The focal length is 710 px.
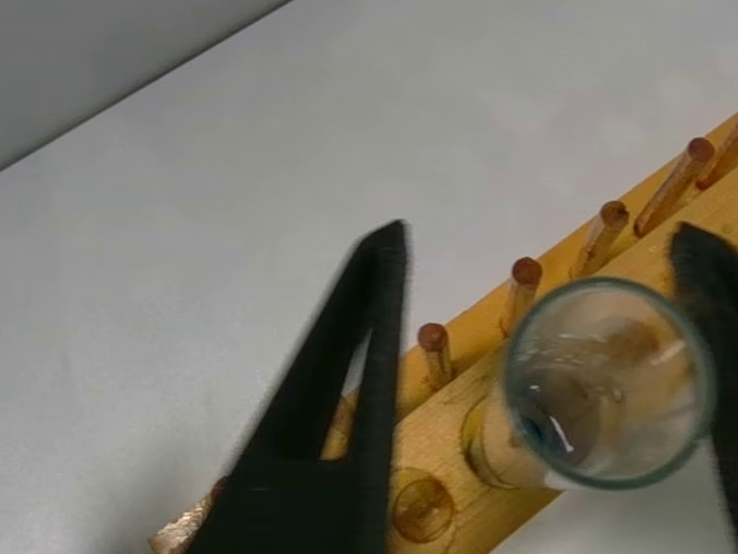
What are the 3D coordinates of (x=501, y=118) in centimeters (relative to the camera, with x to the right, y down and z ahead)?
(5.3, -6.3, 27.4)

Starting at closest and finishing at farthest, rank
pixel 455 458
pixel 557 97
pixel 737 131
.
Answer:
pixel 455 458
pixel 737 131
pixel 557 97

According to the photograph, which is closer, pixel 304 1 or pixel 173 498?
pixel 173 498

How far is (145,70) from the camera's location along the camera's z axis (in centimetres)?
29.6

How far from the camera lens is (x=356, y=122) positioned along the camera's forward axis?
0.282m

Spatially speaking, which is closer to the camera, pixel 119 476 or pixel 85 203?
pixel 119 476

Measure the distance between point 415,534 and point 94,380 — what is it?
154 mm

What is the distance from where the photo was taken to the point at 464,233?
262 millimetres

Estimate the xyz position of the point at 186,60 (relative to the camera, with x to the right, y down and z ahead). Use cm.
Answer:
(-7.3, -8.9, 30.3)

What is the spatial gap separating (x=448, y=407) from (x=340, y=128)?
15.6 centimetres

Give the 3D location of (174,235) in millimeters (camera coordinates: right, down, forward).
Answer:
(-71, -16, 279)

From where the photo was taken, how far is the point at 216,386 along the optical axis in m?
0.258

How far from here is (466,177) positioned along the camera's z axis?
0.268m

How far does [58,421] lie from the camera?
263 mm

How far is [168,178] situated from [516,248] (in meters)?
0.137

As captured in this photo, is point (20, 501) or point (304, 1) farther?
point (304, 1)

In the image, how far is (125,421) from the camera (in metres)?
0.260

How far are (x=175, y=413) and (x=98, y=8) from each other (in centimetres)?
14.4

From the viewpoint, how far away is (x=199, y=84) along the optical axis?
296 millimetres

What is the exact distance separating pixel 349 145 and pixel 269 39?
6.1 centimetres

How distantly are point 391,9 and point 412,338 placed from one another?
0.142 meters

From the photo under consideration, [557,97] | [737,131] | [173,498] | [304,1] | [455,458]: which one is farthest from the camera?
[304,1]

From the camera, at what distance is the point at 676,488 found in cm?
22.3
